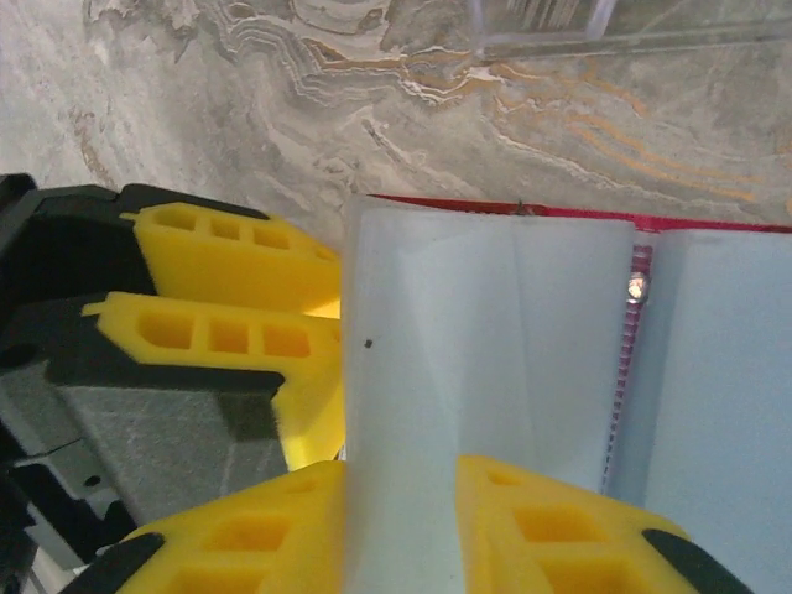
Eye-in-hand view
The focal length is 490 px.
What's the planar correction from the current tool axis to the pale blue pocket leaf located at (427,359) (cm)? A rough figure will do.
Right by 1 cm, then up by 1 cm
How far must I push the gripper forward so the fingertips line up with the pale blue pocket leaf located at (427,359) (cm)? A rough figure will do.
3 cm
